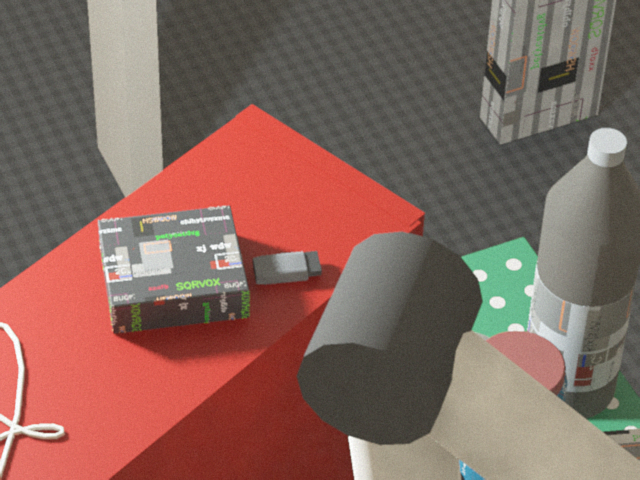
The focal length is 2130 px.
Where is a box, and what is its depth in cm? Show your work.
Pixel: (173, 269)
Edge pixels: (104, 277), (242, 260)
Apparent span = sqrt((242 - 104)^2 + (277 - 260)^2) = 139 px
Physical span ≈ 8.9 cm
Depth = focal length * physical span / apparent span = 2130 * 8.9 / 139 = 136.4 cm
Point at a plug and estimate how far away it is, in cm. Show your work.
Pixel: (286, 267)
Edge pixels: (254, 270), (319, 264)
Apparent span = sqrt((319 - 254)^2 + (270 - 264)^2) = 65 px
Physical span ≈ 4.3 cm
Depth = focal length * physical span / apparent span = 2130 * 4.3 / 65 = 140.9 cm
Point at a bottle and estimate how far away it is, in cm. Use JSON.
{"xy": [589, 270], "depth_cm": 181.3}
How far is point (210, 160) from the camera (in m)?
1.471
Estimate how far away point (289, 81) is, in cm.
365.9
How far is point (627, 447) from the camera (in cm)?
184.8
